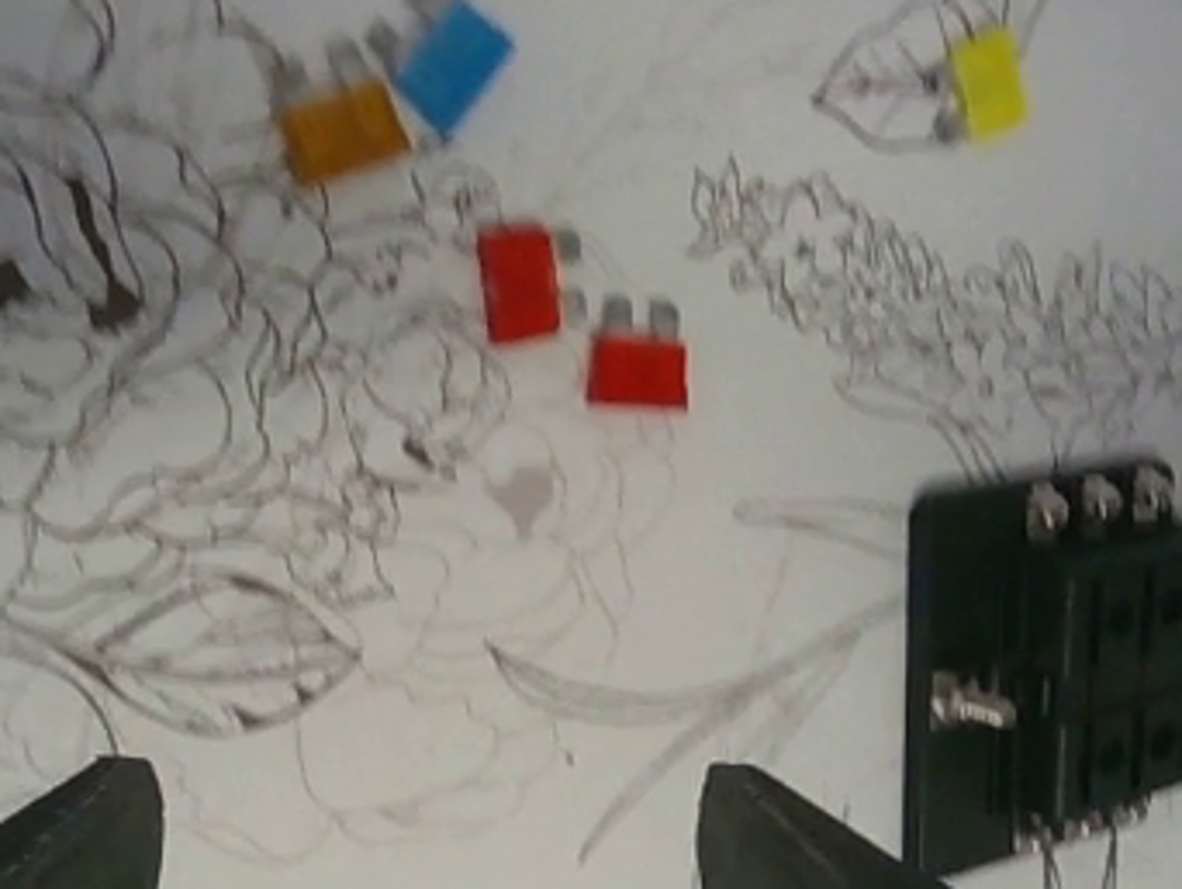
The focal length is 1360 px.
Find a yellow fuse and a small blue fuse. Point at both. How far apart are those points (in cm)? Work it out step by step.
Yellow fuse: at (986, 63), depth: about 25.7 cm
Small blue fuse: at (457, 50), depth: about 21.7 cm
Gap in the image plane: about 10.3 cm
Depth gap = 25.7 - 21.7 = 4.0 cm
Straight-line distance = sqrt(gap in the image plane^2 + depth gap^2) = sqrt(10.3^2 + 4.0^2) = 11.0 cm
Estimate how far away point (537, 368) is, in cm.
23.6
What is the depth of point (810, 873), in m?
0.11
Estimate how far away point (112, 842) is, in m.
0.13
